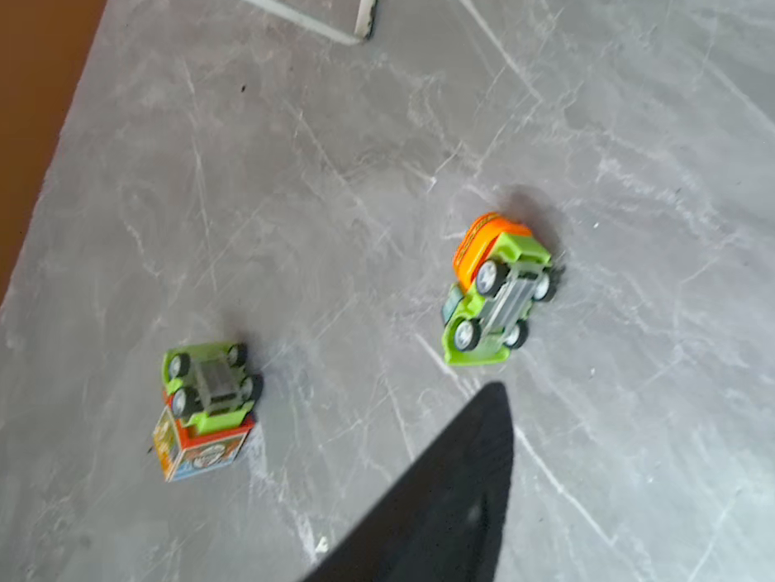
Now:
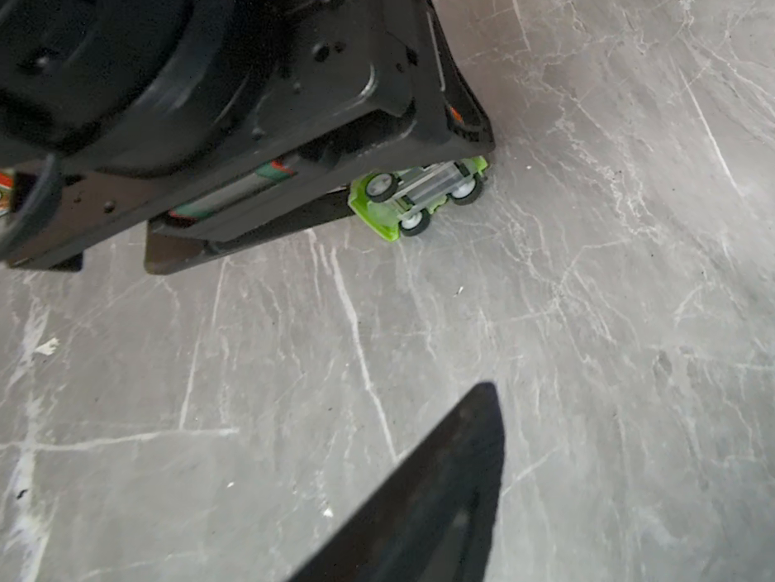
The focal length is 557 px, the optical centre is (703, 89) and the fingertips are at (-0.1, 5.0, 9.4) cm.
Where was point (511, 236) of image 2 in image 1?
[612, 302]
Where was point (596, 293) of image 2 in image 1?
[712, 325]
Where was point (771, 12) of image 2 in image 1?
out of view
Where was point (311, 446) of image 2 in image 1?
[542, 556]
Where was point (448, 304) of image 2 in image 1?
[588, 389]
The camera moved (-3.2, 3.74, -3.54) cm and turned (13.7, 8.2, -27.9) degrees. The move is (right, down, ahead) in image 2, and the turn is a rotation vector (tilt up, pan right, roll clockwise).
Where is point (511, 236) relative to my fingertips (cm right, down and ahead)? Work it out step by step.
Match in image 1: (612, 302)
Lens distortion: small
Corrected for the turn = (612, 302) rotated by (-13.7, -8.2, 27.9) degrees = (372, 379)
Parallax in y = 379 − 236 = 143 px
Pixels from centre = 379 − 89 = 290 px
Depth = (focal length × move down − pixels from centre × move ahead) ÷ parallax = (557 × 3.74 − 290 × (-3.54)) ÷ 143 = (2083.18 − (-1026.6)) ÷ 143 = 3109.78 ÷ 143 = 21.7 cm
Right of the camera ≈ -7.5 cm
Down from the camera ≈ 5.4 cm
From the fingertips = (right, down, depth) − fingertips = (-7.5, 5.4, 21.7) − (-0.1, 5.0, 9.4) = (-7.4, 0.4, 12.3) cm
Would the fingertips close on that exact spot? no
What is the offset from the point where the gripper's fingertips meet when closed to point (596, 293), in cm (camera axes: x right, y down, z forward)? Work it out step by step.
Match in image 1: (712, 325)
Lens distortion: small
Corrected for the turn = (712, 325) rotated by (-13.7, -8.2, 27.9) degrees = (463, 457)
Parallax in y = 457 − 293 = 164 px
Pixels from centre = 457 − 89 = 368 px
Depth = (focal length × move down − pixels from centre × move ahead) ÷ parallax = (557 × 3.74 − 368 × (-3.54)) ÷ 164 = (2083.18 − (-1302.72)) ÷ 164 = 3385.9 ÷ 164 = 20.6 cm
Right of the camera ≈ -3.9 cm
Down from the camera ≈ 7.1 cm
From the fingertips = (right, down, depth) − fingertips = (-3.9, 7.1, 20.6) − (-0.1, 5.0, 9.4) = (-3.8, 2.1, 11.2) cm
Would the fingertips close on that exact spot? no
